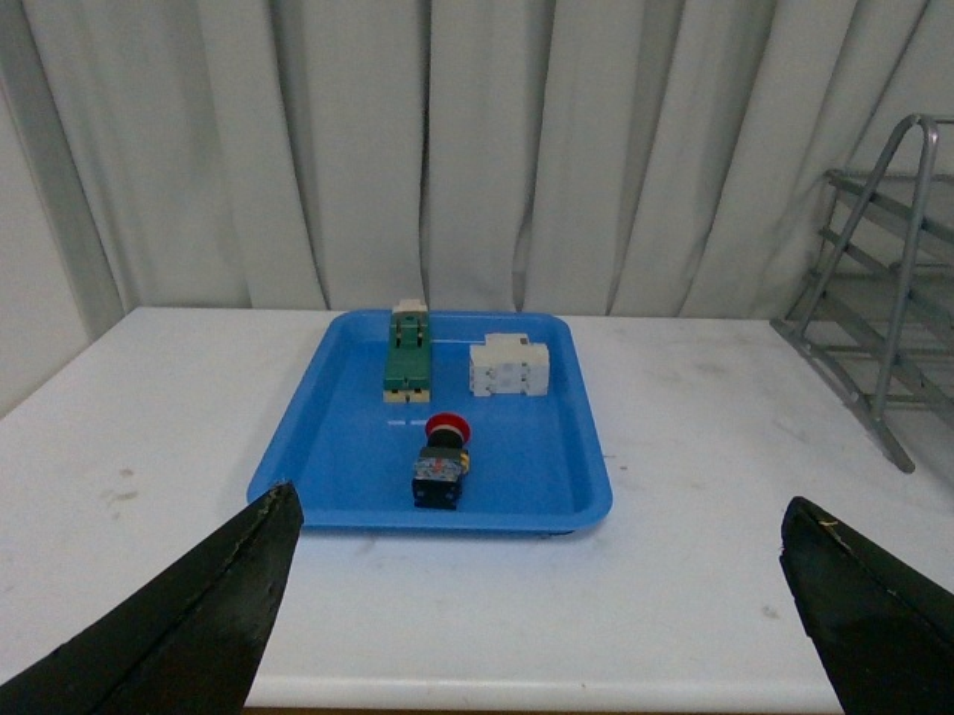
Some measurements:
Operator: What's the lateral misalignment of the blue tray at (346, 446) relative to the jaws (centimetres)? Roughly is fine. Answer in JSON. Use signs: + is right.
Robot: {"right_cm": -12}
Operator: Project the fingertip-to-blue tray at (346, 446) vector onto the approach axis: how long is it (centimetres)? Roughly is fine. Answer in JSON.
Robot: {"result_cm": 34}
